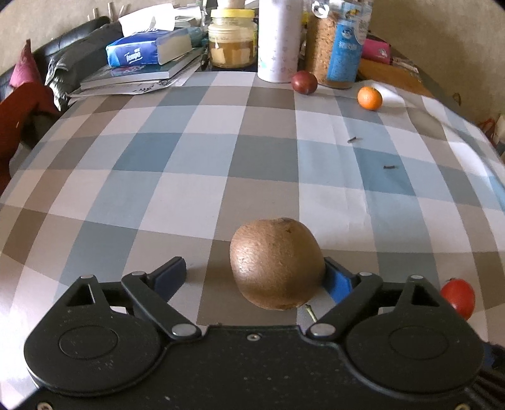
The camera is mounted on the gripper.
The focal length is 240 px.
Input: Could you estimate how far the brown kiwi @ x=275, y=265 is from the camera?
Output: 115 millimeters from the camera.
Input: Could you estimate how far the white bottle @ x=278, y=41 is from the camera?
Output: 278 millimeters from the camera.
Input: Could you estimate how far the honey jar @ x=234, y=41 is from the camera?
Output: 324 millimeters from the camera.
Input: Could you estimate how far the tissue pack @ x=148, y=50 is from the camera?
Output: 326 millimeters from the camera.
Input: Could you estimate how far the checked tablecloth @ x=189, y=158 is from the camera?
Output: 224 millimeters from the camera.
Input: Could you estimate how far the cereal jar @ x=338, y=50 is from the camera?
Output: 274 millimeters from the camera.
